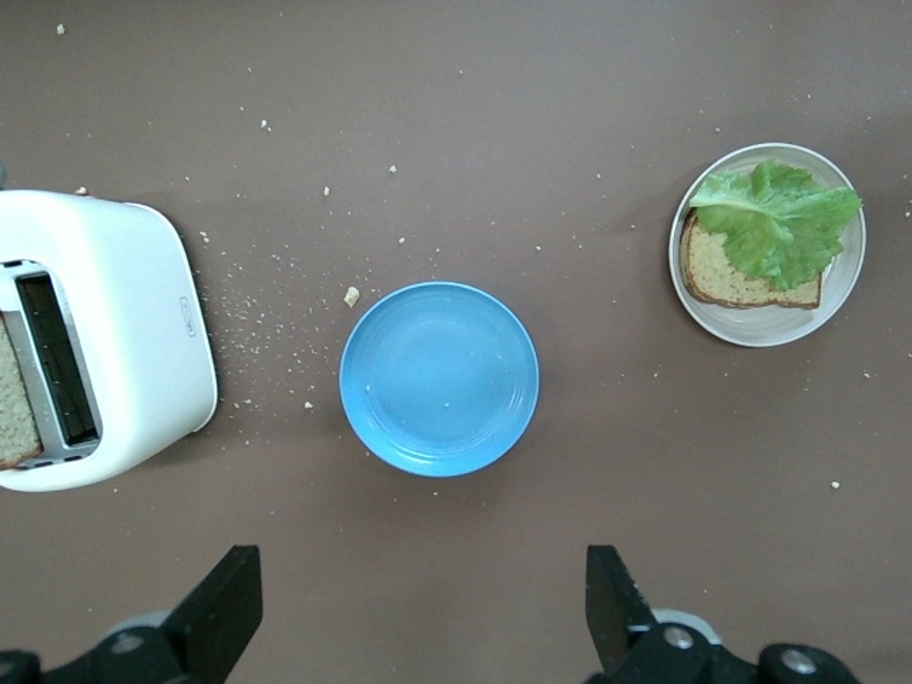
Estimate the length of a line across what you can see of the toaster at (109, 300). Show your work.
Physical size ≈ 22.1 cm
Edge pixels: (109, 201), (109, 476)
Size in the image = 476 - 201 = 275 px
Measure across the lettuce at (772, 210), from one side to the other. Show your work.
Physical size ≈ 11.6 cm
Edge pixels: (744, 273), (792, 167)
Size in the image = sqrt((792 - 744)^2 + (273 - 167)^2) = 116 px
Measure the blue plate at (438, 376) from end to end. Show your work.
Physical size ≈ 19.8 cm
Edge pixels: (339, 379), (537, 379)
Size in the image = 537 - 339 = 198 px
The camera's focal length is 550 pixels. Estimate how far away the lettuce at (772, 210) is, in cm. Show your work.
Distance from the camera = focal length * physical size / size in the image = 550 * 11.6 / 116 = 55.0 cm
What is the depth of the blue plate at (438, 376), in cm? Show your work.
Distance from the camera = focal length * physical size / size in the image = 550 * 19.8 / 198 = 55.0 cm
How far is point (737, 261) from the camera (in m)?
0.541
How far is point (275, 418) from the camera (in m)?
0.573
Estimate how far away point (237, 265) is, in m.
0.549
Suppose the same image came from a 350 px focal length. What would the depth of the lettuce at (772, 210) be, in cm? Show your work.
Distance from the camera = focal length * physical size / size in the image = 350 * 11.6 / 116 = 35.0 cm
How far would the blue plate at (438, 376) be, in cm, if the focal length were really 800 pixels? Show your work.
Distance from the camera = focal length * physical size / size in the image = 800 * 19.8 / 198 = 80.0 cm
